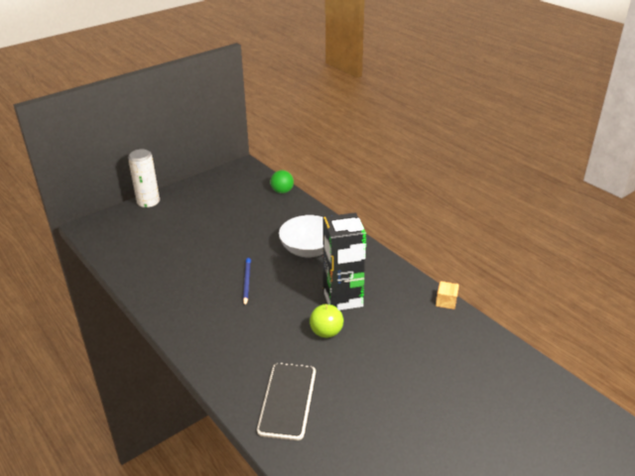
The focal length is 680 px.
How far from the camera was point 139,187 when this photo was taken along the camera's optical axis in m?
1.587

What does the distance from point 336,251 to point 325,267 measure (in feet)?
0.259

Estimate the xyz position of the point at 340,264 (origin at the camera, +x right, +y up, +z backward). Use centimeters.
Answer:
(4.3, -4.9, -125.8)

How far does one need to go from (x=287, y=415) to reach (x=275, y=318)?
0.789ft

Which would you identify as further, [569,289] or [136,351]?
[569,289]

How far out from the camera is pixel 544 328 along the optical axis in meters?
2.605

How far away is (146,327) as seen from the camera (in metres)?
1.289

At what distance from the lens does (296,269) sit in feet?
4.687

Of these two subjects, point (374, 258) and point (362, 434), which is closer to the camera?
point (362, 434)

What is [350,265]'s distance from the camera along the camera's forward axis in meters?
1.264

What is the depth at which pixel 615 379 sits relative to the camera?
7.868 ft

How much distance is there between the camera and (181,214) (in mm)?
1598

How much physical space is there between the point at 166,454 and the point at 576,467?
4.797 feet

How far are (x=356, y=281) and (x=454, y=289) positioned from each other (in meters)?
0.194

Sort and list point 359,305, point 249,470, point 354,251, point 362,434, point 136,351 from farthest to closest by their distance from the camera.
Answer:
1. point 249,470
2. point 136,351
3. point 359,305
4. point 354,251
5. point 362,434

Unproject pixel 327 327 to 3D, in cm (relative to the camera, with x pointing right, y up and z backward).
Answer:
(1.9, -16.3, -122.9)

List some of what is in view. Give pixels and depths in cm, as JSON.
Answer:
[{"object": "phone", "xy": [287, 402], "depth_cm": 113.0}, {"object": "can", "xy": [144, 178], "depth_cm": 157.2}, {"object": "cube", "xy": [446, 295], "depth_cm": 130.7}, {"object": "box", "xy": [343, 260], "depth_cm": 125.4}]

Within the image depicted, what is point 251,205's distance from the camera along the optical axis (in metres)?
1.626
